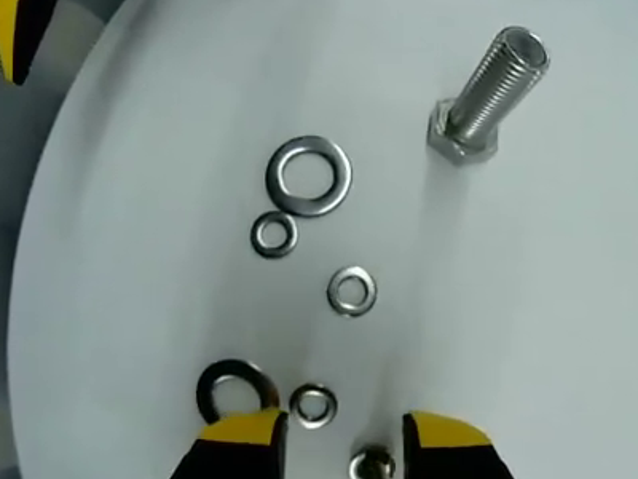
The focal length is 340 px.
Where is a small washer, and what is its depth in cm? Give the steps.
Position in the image: (348, 308)
Edge pixels: (327, 292), (377, 292)
Span in pixels = 377 − 327 = 50 px
Physical span ≈ 1.9 cm
Distance = focal length × physical span ÷ span in pixels = 340 × 1.9 ÷ 50 = 12.9 cm
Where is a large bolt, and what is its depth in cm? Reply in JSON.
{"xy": [466, 120], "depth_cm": 11.5}
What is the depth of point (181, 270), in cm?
13.5
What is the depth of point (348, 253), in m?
0.135
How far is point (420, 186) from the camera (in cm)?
13.7
